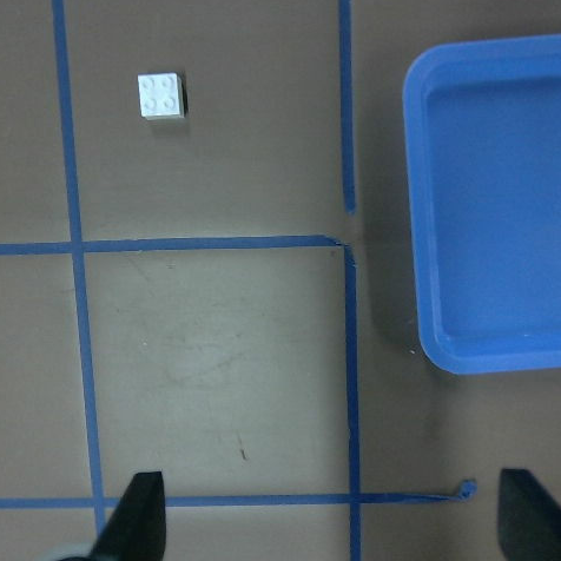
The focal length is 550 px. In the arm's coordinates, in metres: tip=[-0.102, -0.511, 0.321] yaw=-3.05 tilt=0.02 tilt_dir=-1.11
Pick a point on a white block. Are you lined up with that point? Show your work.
White block: at (162, 94)
Spot straight below the gripper: (311, 310)
Offset right in the image ≈ -0.122 m
Offset up in the image ≈ 0.185 m
Image right, in the arm's axes = (cos(yaw), sin(yaw)) = (cos(-3.05), sin(-3.05)) = (-0.996, -0.091)
Image up, in the arm's axes = (-sin(yaw), cos(yaw)) = (0.091, -0.996)
Move = offset right * image right + offset up * image up = -0.122 * (-0.996, -0.091) + 0.185 * (0.091, -0.996) = (0.138, -0.173) m
New position = tip + move = (-0.102, -0.511) + (0.138, -0.173) = (0.036, -0.684) m
Distance to move = sqrt(0.138^2 + (-0.173)^2) = 0.221 m
Lined up (within 0.02 m)? 0.221 >= 0.02, so no
